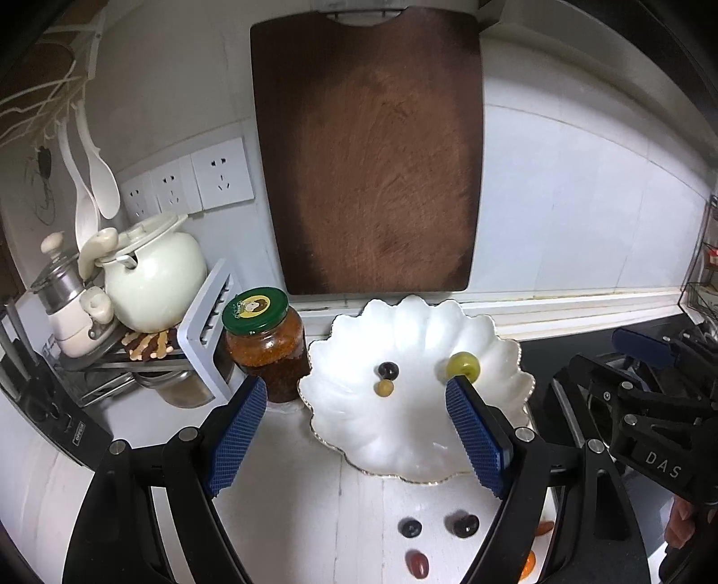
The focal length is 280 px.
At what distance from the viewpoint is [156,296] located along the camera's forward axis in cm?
26.9

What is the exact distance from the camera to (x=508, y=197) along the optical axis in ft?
1.076

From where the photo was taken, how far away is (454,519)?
8.57 inches

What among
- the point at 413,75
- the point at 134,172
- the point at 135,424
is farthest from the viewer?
the point at 135,424

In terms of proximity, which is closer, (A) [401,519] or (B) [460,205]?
(A) [401,519]

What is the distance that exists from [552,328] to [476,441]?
0.476m

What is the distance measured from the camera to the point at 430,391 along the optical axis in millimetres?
354

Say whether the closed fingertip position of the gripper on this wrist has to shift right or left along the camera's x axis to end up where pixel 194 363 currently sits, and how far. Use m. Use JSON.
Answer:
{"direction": "left", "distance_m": 0.175}

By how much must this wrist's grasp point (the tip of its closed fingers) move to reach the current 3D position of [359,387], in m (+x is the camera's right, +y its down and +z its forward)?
(0.005, 0.078, 0.237)

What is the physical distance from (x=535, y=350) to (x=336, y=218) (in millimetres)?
377

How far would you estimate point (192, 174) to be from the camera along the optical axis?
310 millimetres

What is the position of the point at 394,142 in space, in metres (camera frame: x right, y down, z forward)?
(0.044, -0.184, 0.272)

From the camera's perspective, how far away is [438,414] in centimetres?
32.3

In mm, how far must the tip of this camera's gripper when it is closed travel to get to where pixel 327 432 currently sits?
176

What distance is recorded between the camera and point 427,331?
419mm

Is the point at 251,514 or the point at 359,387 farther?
the point at 359,387

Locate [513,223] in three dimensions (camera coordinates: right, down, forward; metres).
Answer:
(0.236, -0.122, 0.351)

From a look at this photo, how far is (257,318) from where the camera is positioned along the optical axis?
29.0 cm

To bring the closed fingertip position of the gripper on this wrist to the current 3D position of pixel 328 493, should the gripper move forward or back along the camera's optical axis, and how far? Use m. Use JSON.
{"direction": "forward", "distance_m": 0.129}

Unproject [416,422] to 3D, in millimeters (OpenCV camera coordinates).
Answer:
(76, 148, 319)

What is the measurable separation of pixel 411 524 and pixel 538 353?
1.088ft

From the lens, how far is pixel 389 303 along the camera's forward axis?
43.8 centimetres

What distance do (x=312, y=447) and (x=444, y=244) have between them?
31.0 cm

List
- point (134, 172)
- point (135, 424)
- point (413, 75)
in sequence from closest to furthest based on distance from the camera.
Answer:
point (413, 75), point (134, 172), point (135, 424)

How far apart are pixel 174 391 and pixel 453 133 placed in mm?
498

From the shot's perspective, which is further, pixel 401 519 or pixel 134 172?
pixel 134 172

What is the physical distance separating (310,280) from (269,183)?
146 millimetres
